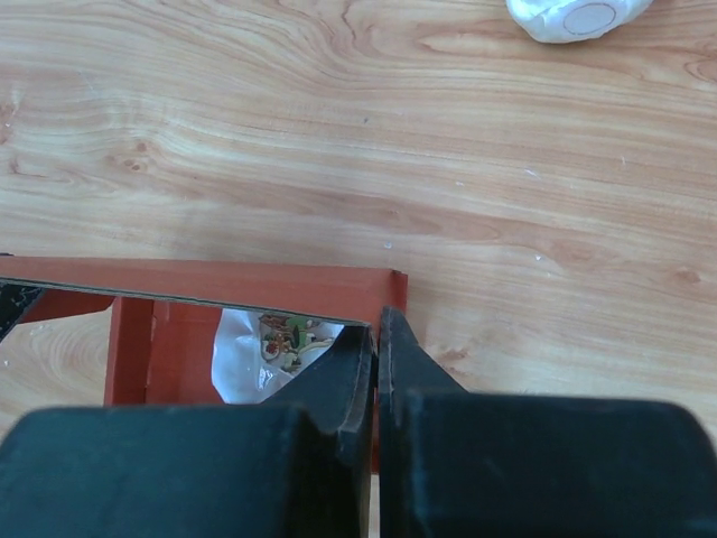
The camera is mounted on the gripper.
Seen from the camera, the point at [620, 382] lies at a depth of 0.20 m.
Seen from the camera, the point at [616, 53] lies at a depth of 0.22 m.
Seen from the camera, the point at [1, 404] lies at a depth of 0.26 m.
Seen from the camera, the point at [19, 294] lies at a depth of 0.15 m.
